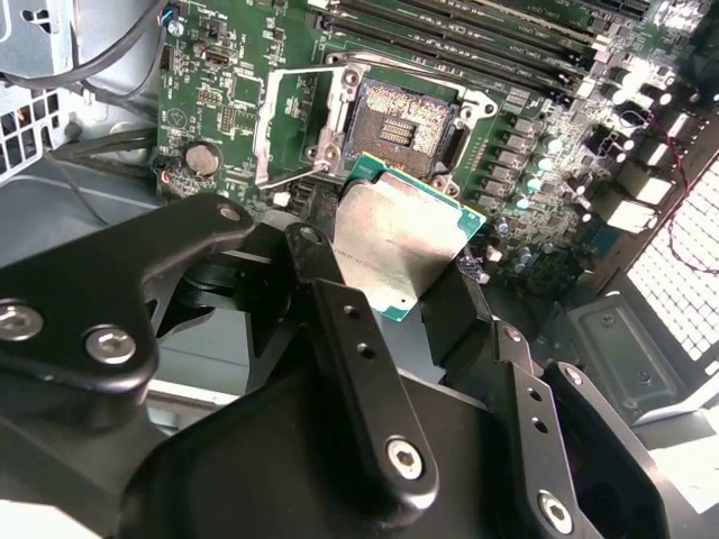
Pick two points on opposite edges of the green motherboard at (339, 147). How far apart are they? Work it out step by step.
Physical span: about 29.3 cm
Endpoints: (158, 147), (634, 147)
Span in the image = 634 - 158 = 476 px
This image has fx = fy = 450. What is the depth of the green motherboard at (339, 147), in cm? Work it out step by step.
Distance from the camera = focal length * physical span / span in the image = 450 * 29.3 / 476 = 27.7 cm
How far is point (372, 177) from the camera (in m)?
0.137
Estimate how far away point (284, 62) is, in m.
0.252
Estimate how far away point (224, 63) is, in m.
0.246
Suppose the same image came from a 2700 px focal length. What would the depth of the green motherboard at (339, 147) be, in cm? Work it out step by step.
Distance from the camera = focal length * physical span / span in the image = 2700 * 29.3 / 476 = 166.2 cm
